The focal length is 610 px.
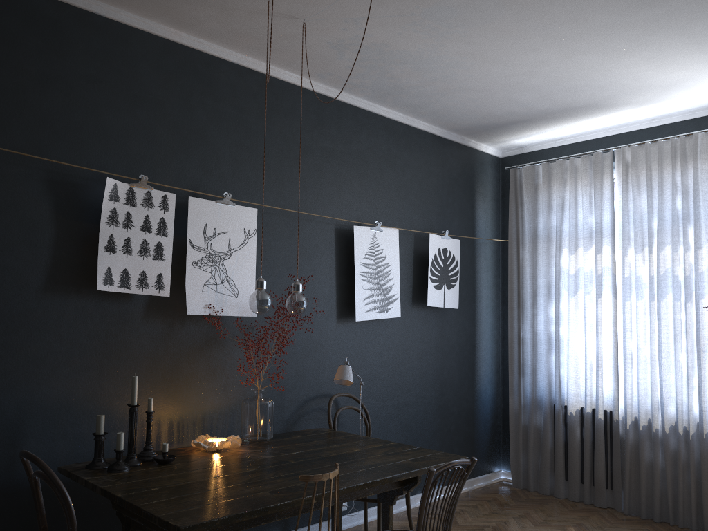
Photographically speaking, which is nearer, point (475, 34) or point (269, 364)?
point (475, 34)

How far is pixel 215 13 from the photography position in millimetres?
3214

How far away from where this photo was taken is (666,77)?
395cm

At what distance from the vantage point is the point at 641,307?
454 centimetres

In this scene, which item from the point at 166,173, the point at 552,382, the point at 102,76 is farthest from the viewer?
the point at 552,382

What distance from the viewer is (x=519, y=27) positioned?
10.9ft

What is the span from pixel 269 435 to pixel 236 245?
1.09 meters

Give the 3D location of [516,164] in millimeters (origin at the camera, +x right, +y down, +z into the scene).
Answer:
(1487, -1019, 5624)

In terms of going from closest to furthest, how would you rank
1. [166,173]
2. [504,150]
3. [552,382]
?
1. [166,173]
2. [552,382]
3. [504,150]

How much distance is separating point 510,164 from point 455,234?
101 cm

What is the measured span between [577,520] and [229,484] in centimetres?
296

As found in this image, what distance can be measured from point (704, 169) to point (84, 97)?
4.03 m

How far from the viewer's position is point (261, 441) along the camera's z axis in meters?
3.34

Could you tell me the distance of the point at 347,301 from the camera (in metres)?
4.28

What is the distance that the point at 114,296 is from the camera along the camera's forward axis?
10.3ft

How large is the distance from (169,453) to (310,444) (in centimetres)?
75

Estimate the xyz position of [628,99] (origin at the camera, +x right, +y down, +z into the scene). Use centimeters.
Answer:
(195, -125, 436)

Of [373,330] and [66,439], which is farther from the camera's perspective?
[373,330]

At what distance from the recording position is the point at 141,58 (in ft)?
10.8

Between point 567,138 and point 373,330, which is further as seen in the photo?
point 567,138

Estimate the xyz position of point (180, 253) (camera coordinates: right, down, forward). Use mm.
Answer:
(-963, -122, 3408)

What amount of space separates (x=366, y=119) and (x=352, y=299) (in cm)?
133

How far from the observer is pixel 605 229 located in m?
4.85
